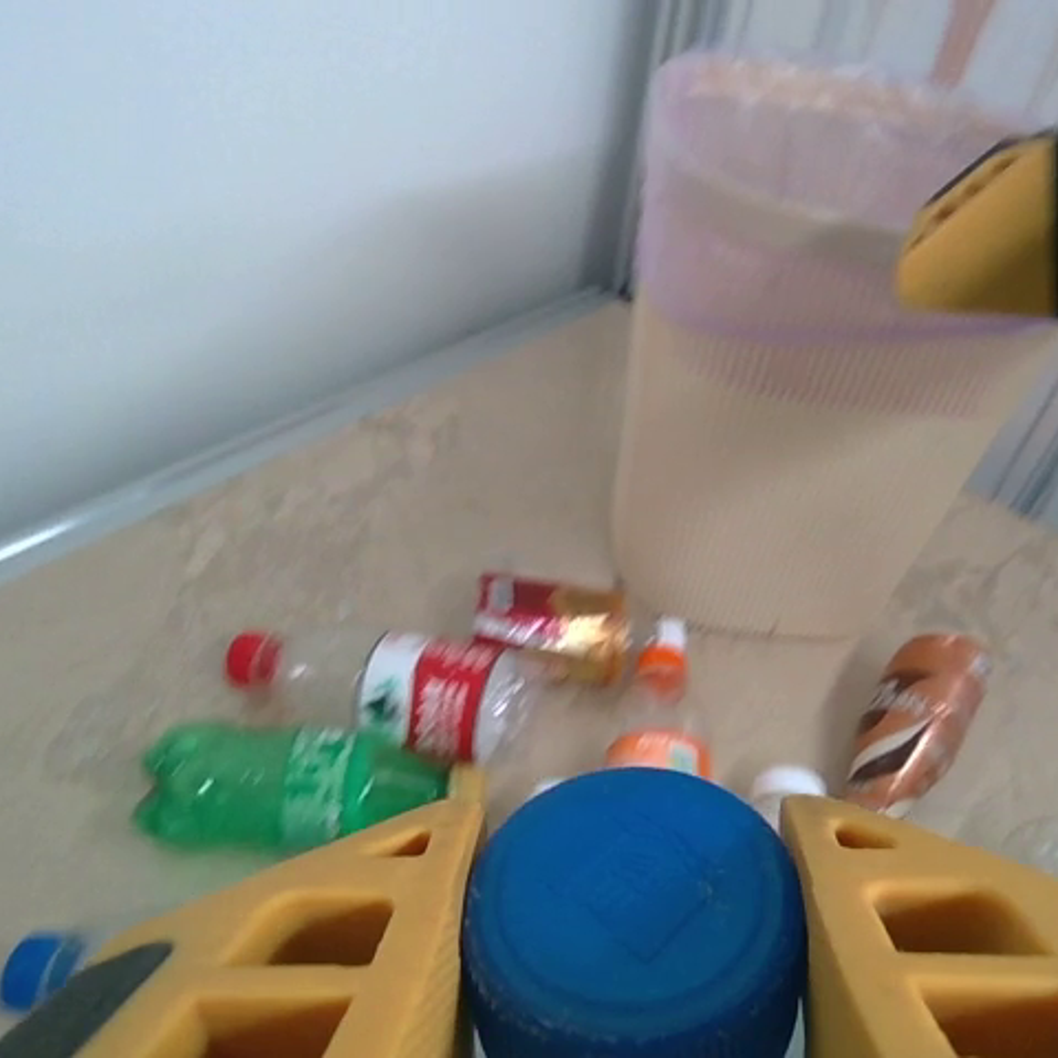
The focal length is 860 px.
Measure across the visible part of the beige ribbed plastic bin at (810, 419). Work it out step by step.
Physical size: about 37.5 cm
Edge pixels: (813, 635), (866, 73)
Size in pixels = sqrt((866 - 813)^2 + (635 - 73)^2) = 564 px
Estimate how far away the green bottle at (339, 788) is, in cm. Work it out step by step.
Physical size: about 13.4 cm
Edge pixels: (156, 784), (444, 791)
Size in pixels = sqrt((444 - 156)^2 + (791 - 784)^2) = 288 px
Distance = focal length * physical size / size in pixels = 860 * 13.4 / 288 = 40.0 cm
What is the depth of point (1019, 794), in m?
0.530
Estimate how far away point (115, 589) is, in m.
0.535
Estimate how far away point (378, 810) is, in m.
0.403
